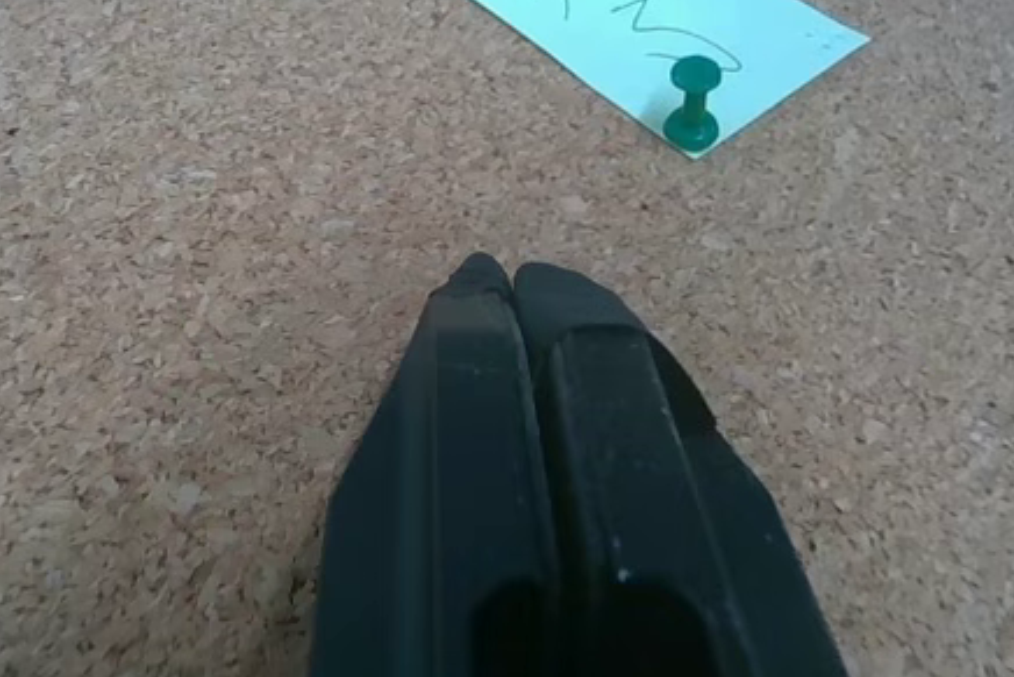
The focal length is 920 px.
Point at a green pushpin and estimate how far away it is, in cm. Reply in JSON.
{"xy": [694, 129], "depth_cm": 13.4}
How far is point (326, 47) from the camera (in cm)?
14.1
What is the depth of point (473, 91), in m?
0.138
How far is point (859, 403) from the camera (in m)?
0.107
